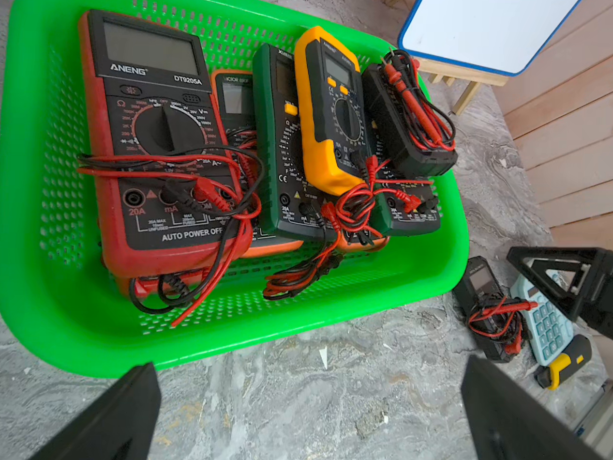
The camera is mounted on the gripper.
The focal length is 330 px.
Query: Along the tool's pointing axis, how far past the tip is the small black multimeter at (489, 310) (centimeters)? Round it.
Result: 23 cm
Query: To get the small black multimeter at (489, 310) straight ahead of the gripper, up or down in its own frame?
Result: Down
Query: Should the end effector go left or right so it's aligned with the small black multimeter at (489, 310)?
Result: Right
